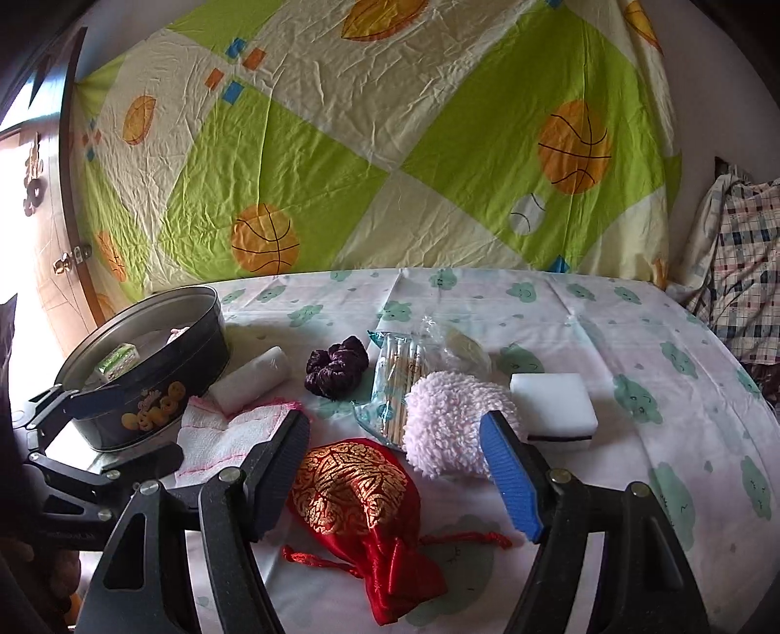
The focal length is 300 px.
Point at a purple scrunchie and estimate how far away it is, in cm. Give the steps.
Pixel: (337, 366)
Edge pixels: (304, 384), (368, 359)
Size in the image = √((368 − 304)² + (384 − 359)²) = 69 px
Physical size ≈ 5.7 cm
Distance from the camera = focal length × physical size ÷ size in the image = 300 × 5.7 ÷ 69 = 24.8 cm
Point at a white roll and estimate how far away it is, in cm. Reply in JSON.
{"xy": [254, 381], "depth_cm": 23.5}
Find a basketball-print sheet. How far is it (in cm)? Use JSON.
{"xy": [371, 147], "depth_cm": 38.1}
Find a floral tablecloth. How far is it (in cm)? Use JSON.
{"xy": [634, 342], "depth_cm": 26.0}
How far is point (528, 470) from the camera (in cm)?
7.5
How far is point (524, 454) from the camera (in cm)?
8.3
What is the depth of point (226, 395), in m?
0.220
